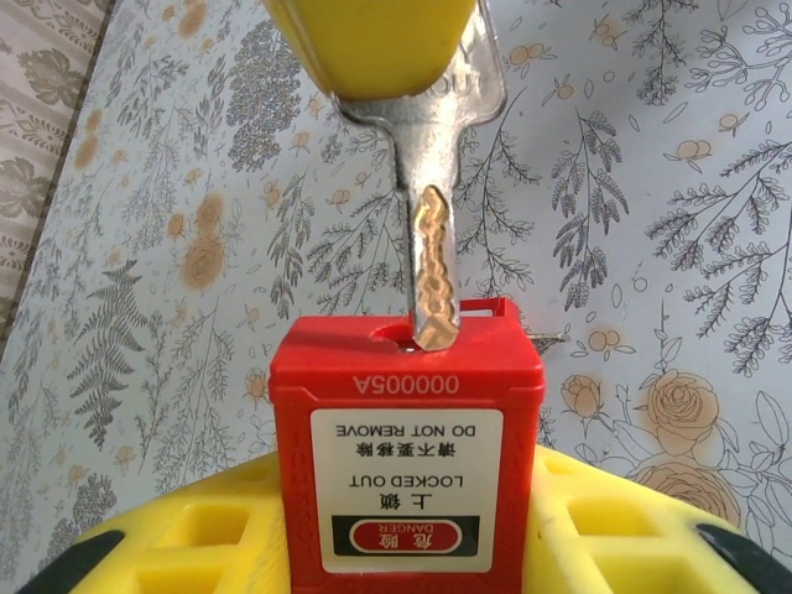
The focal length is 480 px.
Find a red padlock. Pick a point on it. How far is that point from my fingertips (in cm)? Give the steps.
Where the fingertips would meet: pixel (409, 474), depth: about 9.4 cm
Red padlock: pixel (406, 458), depth: about 6.8 cm
Forward = object depth - fingertip depth = 6.8 - 9.4 = -2.6 cm
Right of the fingertips: about -0.1 cm
Down from the fingertips: about -1.2 cm
Total distance = sqrt(forward^2 + right^2 + down^2) = sqrt((-2.6)^2 + (-0.1)^2 + (-1.2)^2) = 2.9 cm
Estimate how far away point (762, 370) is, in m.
0.190
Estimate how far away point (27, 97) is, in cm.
53.2
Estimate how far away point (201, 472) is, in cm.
31.3
